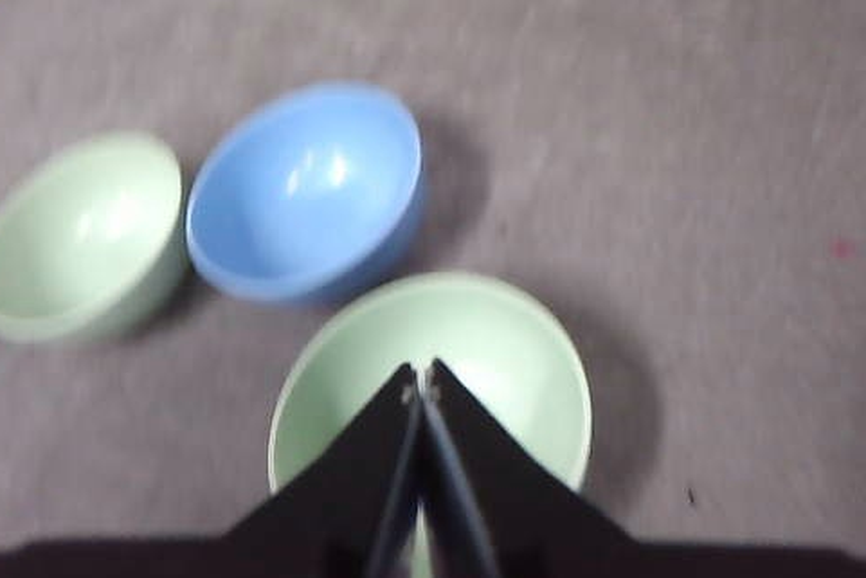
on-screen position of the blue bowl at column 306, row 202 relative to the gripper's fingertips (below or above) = Above.
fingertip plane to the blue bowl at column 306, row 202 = 13.4 inches.
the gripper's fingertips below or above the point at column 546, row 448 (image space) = Above.
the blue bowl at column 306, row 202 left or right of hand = Left.
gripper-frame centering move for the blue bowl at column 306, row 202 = 2.7 inches left, 3.5 inches down.
